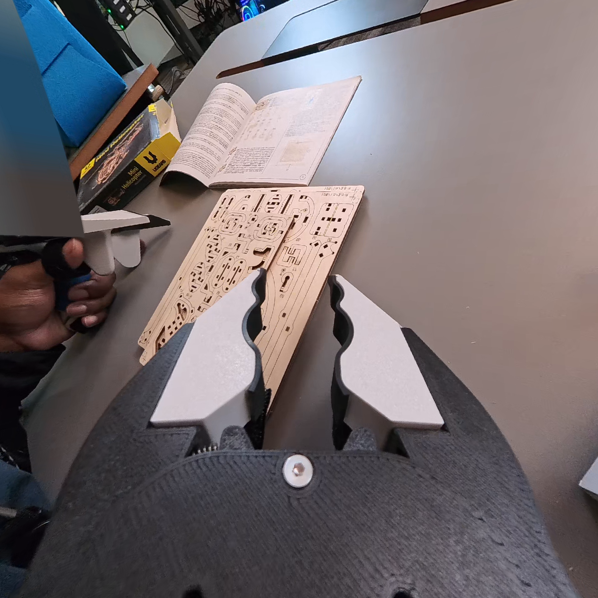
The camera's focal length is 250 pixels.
The depth of the surface at 33,552 is 19.8 cm.
Along the camera's viewing axis, the surface at 346,134 is 23.7 cm out.
The z-distance from the camera to the surface at 78,385 is 27.4 cm.
The surface at 501,392 sits 11.5 cm from the camera.
